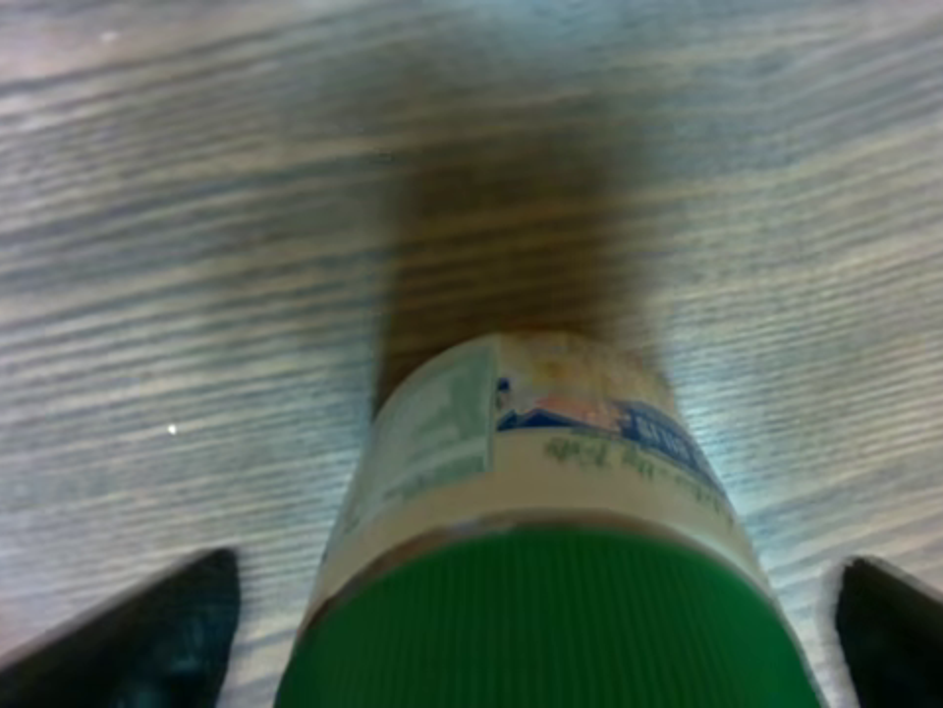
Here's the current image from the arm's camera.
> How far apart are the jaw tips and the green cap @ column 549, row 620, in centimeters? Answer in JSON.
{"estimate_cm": 3.5}
